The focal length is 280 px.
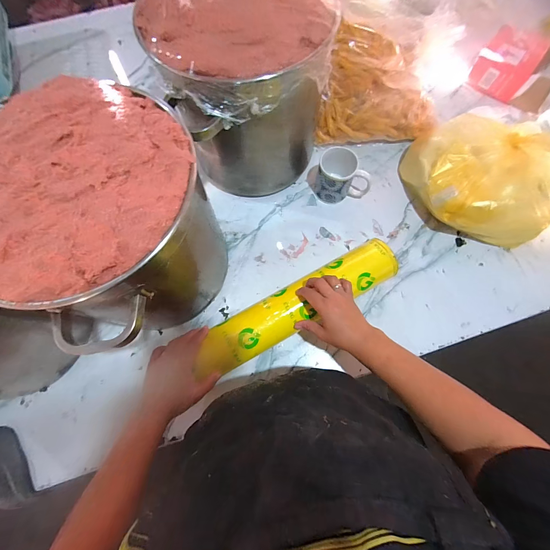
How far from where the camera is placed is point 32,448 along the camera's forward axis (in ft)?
1.693

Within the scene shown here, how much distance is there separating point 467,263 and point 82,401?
0.825 m

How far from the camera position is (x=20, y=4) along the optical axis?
1.386 m

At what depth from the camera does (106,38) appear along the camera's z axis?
83.9 centimetres

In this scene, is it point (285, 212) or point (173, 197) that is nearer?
point (173, 197)

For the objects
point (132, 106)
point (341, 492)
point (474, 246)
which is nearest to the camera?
point (341, 492)

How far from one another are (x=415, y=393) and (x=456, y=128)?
1.787ft

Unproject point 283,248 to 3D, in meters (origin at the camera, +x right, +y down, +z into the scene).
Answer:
(0.019, -0.058, 0.621)

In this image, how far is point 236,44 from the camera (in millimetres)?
369

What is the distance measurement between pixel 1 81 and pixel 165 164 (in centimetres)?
73.2

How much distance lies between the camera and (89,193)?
291mm

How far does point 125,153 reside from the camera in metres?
0.302

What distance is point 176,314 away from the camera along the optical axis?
58.3 centimetres

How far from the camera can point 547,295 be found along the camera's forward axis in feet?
1.913

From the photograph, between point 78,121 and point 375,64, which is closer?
point 78,121

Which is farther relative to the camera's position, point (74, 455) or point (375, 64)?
point (375, 64)

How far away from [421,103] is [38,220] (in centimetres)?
75.6

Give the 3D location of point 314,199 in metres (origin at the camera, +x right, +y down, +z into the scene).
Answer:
(0.092, -0.176, 0.656)

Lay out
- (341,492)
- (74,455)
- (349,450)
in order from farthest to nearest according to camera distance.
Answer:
(74,455) > (349,450) > (341,492)

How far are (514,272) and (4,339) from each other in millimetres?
944

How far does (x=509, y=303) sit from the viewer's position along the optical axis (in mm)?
585

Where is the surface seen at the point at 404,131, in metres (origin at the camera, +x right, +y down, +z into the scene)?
(0.304, -0.337, 0.658)

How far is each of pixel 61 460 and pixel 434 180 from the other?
888 millimetres
